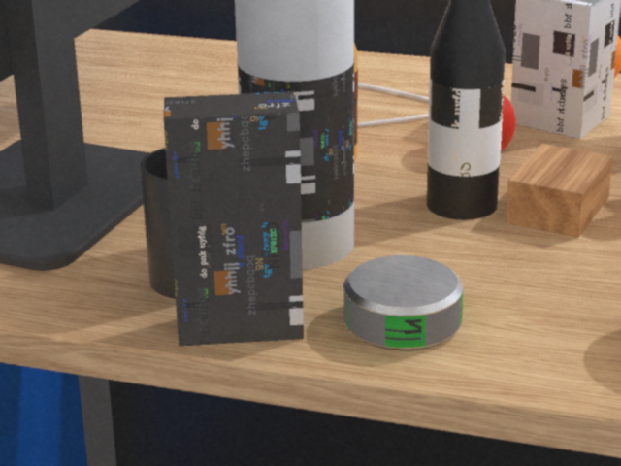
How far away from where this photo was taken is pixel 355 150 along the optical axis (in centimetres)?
125.8

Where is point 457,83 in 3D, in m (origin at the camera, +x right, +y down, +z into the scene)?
(0.116, -0.119, 1.095)

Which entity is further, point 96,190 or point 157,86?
point 157,86

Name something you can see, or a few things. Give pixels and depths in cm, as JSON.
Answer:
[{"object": "can", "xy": [403, 302], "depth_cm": 95.6}, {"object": "box", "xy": [235, 216], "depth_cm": 93.3}]

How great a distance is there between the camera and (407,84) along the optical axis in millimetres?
1431

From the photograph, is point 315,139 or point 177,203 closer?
point 177,203

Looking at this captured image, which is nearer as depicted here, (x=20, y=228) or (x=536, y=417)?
(x=536, y=417)

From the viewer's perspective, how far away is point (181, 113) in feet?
2.969

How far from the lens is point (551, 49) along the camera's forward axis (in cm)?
127.8

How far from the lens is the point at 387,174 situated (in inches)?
48.52

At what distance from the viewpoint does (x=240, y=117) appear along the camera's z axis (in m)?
0.901

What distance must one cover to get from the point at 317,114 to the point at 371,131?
1.003 ft

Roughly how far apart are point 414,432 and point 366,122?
2.272 ft

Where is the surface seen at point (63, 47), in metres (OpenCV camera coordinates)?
(-0.201, -0.151, 1.125)

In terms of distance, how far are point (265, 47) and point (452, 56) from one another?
17.0cm

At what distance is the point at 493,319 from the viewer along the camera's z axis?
100.2 centimetres

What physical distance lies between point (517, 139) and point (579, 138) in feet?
0.190

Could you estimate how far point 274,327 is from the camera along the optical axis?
38.36 inches
